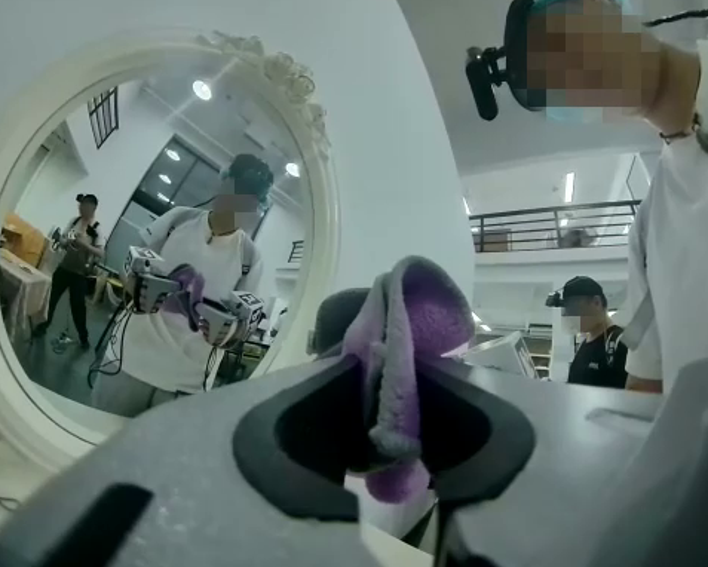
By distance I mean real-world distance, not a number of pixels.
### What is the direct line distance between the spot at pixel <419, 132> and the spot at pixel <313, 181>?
From the spot at pixel <419, 132> to the spot at pixel <313, 181> it is 67.5 cm.

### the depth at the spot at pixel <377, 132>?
The depth of the spot at pixel <377, 132> is 52.5 cm.

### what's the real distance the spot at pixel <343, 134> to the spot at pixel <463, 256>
The distance from the spot at pixel <343, 134> to the spot at pixel <463, 256> is 121.1 cm.

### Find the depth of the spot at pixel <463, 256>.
The camera is separated from the spot at pixel <463, 256> by 136.1 cm.

